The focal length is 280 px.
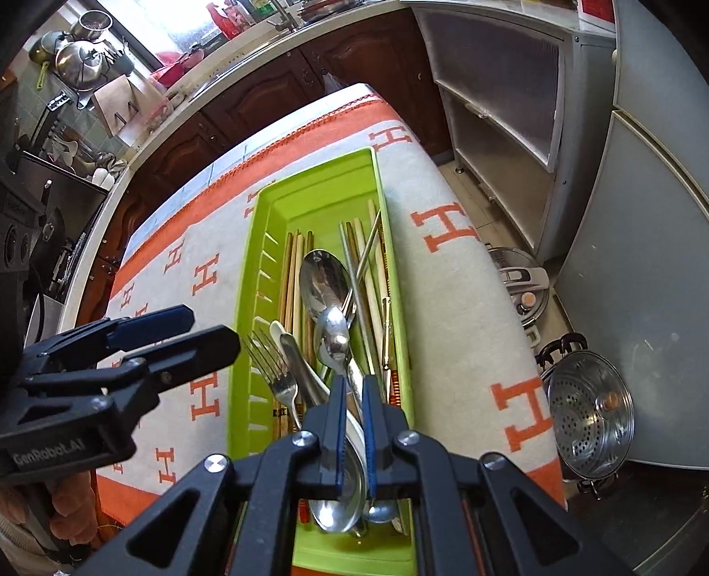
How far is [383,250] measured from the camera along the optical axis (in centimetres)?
20.8

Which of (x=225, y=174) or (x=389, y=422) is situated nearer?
(x=389, y=422)

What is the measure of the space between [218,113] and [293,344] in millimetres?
900

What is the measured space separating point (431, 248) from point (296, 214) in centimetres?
14.3

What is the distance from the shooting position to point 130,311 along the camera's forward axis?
37.0 centimetres

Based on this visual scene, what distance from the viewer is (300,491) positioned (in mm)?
62

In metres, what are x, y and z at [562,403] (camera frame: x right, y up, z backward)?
(0.428, -0.226, -0.421)

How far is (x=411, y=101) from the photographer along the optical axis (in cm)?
82.8

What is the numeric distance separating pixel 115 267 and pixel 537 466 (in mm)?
931

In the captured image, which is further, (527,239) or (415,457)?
(527,239)

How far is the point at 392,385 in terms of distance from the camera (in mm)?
159

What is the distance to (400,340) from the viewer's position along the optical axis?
0.135 meters

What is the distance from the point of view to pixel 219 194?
38.3 centimetres

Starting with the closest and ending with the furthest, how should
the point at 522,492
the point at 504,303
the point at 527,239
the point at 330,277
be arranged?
the point at 522,492
the point at 504,303
the point at 330,277
the point at 527,239

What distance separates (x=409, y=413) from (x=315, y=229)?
0.611ft

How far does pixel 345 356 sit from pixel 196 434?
17.6 centimetres

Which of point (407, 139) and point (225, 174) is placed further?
point (225, 174)

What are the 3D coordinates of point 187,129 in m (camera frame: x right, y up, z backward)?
(-0.544, 0.534, -0.701)

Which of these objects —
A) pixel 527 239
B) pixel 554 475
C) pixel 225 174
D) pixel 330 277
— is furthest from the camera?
pixel 527 239

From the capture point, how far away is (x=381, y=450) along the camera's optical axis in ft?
0.233

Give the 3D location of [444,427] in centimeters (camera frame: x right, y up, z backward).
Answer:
(5.3, -8.1, -14.5)

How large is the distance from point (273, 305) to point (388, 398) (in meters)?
0.120

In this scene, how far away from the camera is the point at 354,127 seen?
1.062ft
